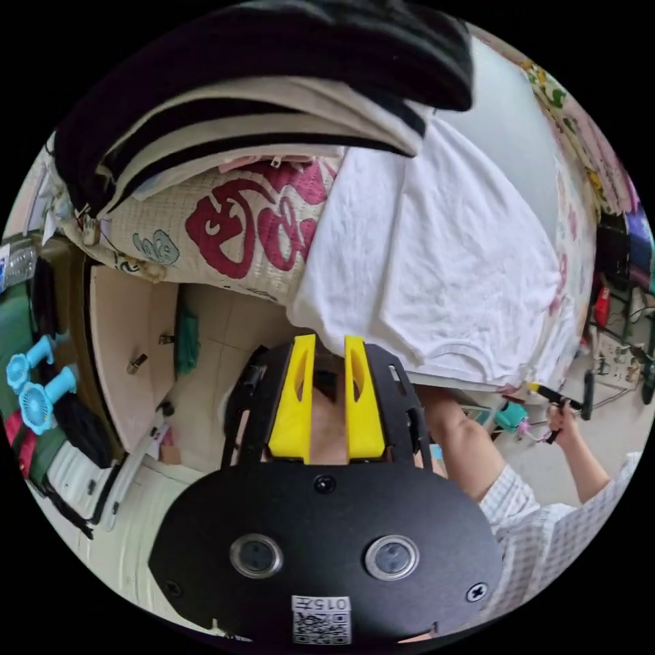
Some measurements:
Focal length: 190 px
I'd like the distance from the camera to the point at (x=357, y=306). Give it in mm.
279 mm

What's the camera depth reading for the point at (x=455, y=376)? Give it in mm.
364 mm

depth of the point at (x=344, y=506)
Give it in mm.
40 mm

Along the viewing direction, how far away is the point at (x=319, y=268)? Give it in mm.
248 mm

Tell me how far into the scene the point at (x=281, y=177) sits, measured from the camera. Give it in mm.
204 mm

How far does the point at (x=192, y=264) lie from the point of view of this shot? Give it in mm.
234 mm

